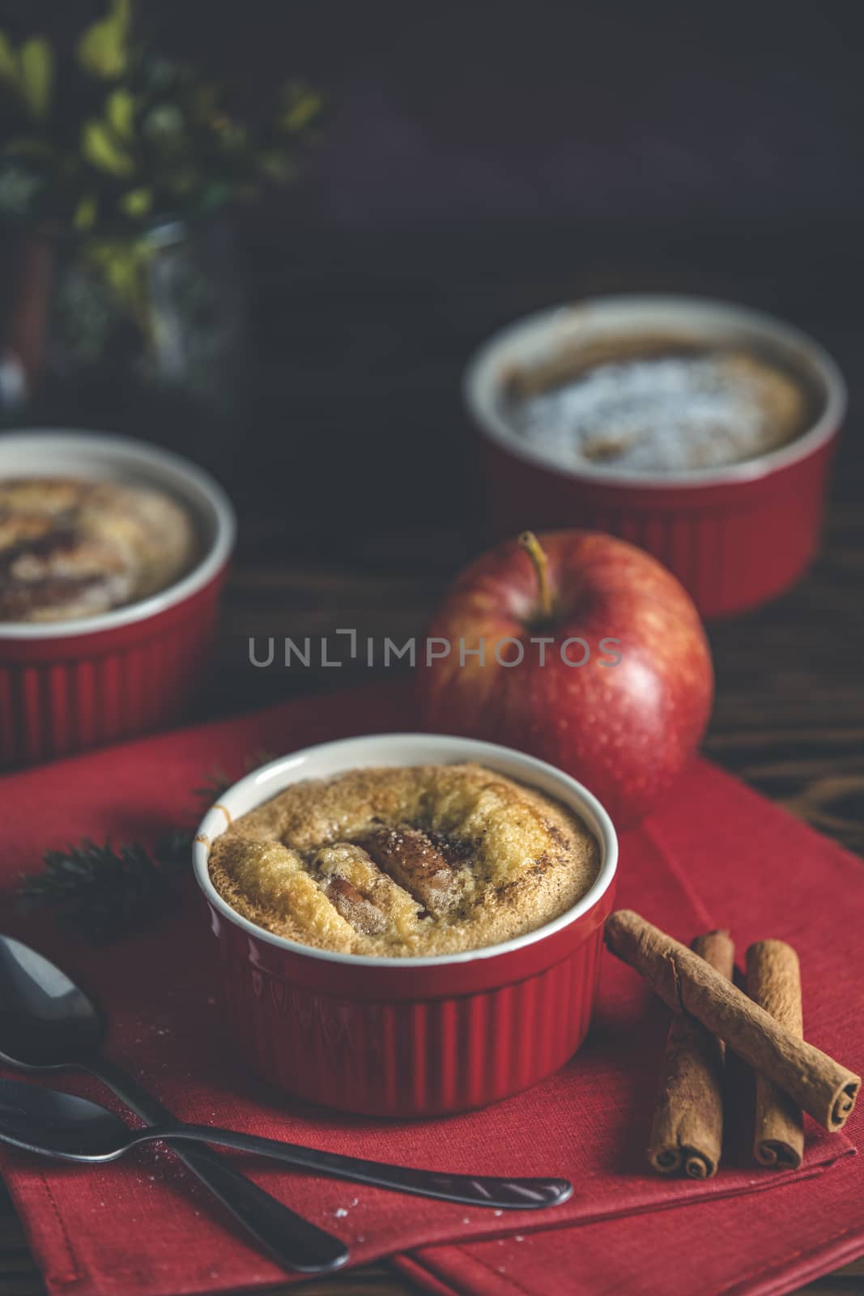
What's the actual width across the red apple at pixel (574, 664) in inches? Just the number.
2.9
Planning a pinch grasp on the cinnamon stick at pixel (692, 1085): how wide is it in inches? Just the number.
0.5
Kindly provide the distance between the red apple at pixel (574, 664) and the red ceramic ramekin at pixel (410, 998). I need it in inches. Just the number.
5.0
